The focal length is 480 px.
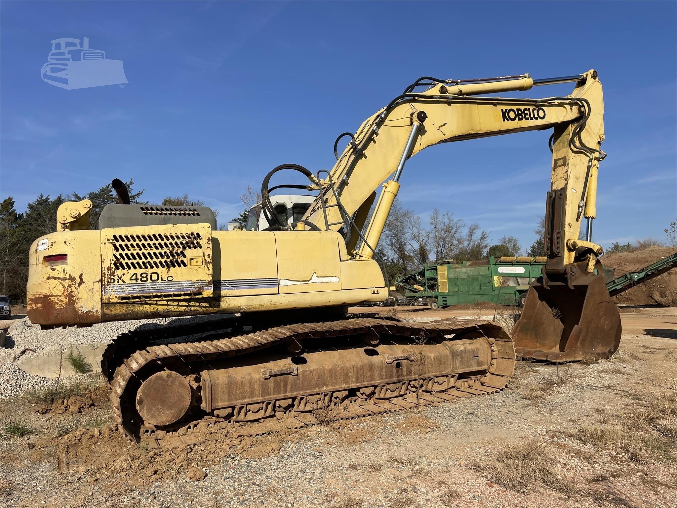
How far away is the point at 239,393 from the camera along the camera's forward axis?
17.0 ft

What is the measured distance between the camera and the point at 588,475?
370 centimetres

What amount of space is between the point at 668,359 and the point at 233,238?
7988mm

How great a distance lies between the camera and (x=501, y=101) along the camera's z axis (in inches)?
301

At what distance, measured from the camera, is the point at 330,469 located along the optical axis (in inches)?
159

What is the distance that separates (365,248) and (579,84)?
17.6 ft

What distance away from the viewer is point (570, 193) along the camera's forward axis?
8055 mm

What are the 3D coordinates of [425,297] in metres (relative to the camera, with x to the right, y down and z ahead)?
(4.61, 2.33, 25.27)

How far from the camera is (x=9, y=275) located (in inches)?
1385

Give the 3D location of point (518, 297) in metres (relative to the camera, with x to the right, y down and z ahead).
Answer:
(8.00, 1.95, 21.16)

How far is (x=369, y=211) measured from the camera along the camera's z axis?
7258 millimetres

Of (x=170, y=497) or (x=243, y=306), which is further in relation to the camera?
(x=243, y=306)

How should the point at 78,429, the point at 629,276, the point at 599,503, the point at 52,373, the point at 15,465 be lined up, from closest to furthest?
1. the point at 599,503
2. the point at 15,465
3. the point at 78,429
4. the point at 52,373
5. the point at 629,276

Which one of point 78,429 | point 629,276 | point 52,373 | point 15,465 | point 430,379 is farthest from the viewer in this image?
point 629,276

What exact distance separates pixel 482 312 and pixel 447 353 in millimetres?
13539

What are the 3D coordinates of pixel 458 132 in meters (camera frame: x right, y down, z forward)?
(1.85, -1.86, 7.31)

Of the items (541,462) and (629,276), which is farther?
(629,276)

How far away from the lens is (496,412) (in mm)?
5496

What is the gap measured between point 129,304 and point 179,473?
5.76 feet

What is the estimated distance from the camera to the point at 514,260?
72.4ft

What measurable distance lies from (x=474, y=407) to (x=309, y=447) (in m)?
2.26

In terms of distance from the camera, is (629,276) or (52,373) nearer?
(52,373)

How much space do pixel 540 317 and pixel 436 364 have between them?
9.82ft
